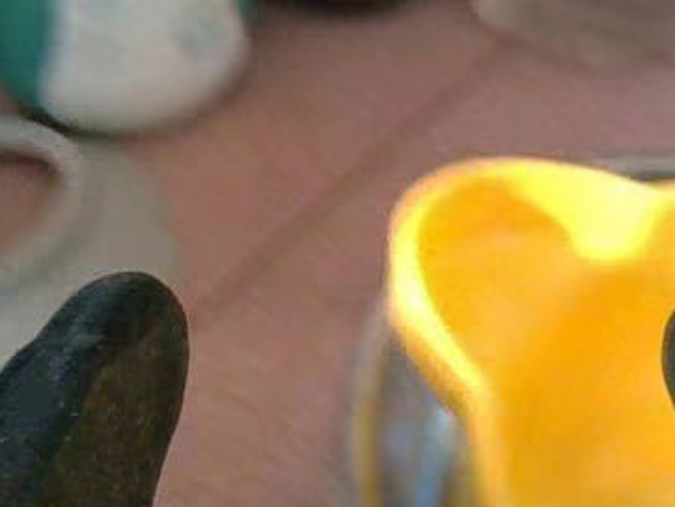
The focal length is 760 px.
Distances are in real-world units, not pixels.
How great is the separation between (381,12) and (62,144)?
13.4 centimetres

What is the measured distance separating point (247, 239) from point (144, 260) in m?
0.03

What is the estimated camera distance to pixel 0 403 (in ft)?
0.23

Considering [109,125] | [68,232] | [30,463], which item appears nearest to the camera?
[30,463]

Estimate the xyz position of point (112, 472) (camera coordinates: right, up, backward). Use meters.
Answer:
(-0.023, -0.022, -0.075)

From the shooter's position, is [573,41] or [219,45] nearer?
[219,45]

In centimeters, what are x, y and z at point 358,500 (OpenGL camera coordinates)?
(0.4, -4.9, -14.5)

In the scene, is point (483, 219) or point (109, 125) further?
point (109, 125)

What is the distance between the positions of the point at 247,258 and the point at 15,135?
0.251 ft

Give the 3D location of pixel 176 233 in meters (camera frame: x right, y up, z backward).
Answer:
(-0.042, 0.005, -0.198)

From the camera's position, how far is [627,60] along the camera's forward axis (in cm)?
26.7

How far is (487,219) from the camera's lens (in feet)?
0.41

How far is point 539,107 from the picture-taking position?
249 mm

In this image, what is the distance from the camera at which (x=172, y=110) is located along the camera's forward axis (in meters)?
0.22

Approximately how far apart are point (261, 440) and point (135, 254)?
63 mm

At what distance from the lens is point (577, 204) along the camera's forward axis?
126 millimetres

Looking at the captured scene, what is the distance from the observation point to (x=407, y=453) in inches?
5.97

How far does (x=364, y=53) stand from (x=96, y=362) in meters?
0.21

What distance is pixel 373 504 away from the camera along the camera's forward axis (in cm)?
14.4

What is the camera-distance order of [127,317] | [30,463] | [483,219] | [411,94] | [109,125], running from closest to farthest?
[30,463]
[127,317]
[483,219]
[109,125]
[411,94]

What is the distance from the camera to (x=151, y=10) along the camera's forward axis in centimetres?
19.1

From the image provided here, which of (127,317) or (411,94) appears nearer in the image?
(127,317)
